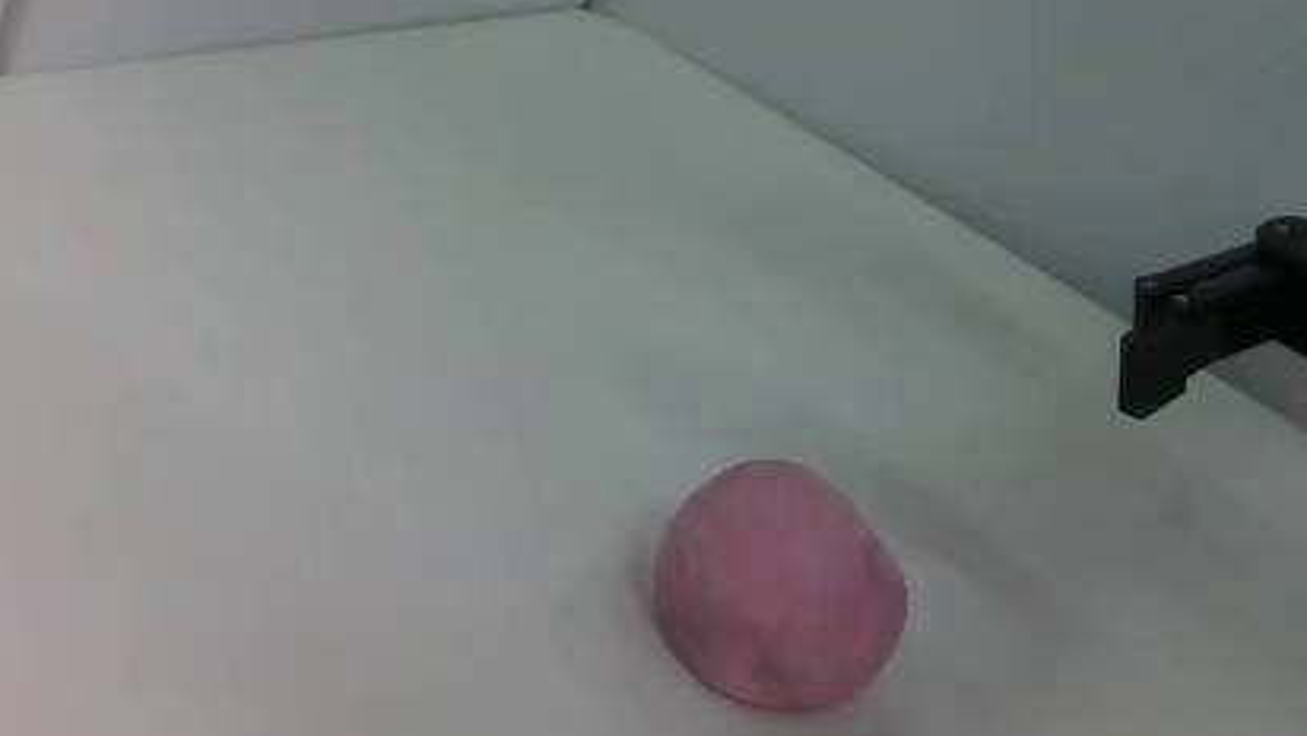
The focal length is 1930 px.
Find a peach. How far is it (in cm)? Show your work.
Position in the image: (785, 582)
Edges: (699, 492), (851, 699)
Size in pixels = √((851 − 699)² + (699 − 492)²) = 257 px
True size ≈ 6.1 cm
Depth = focal length × true size / size in pixels = 1930 × 6.1 / 257 = 45.8 cm
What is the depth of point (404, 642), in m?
0.433
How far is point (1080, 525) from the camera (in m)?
0.642
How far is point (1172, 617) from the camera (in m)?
0.610
